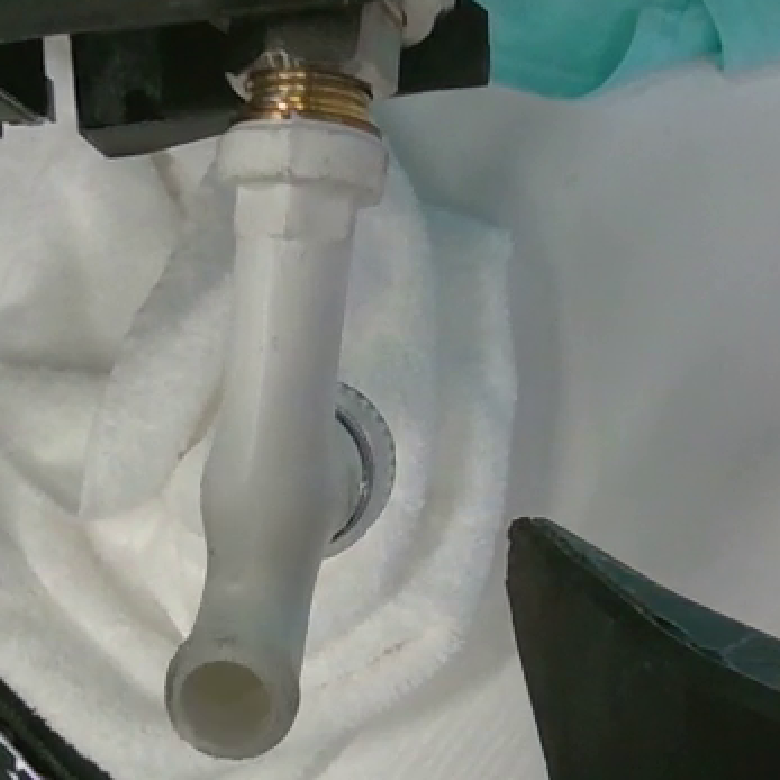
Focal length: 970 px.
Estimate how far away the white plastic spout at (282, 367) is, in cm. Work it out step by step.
Real span: about 9.3 cm
Edge pixels: (246, 755), (306, 119)
Span in the image = sqrt((306 - 246)^2 + (755 - 119)^2) = 639 px
Depth = focal length * real span / span in the image = 970 * 9.3 / 639 = 14.1 cm
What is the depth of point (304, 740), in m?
0.337
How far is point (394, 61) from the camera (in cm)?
15.1
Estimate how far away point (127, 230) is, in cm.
40.2
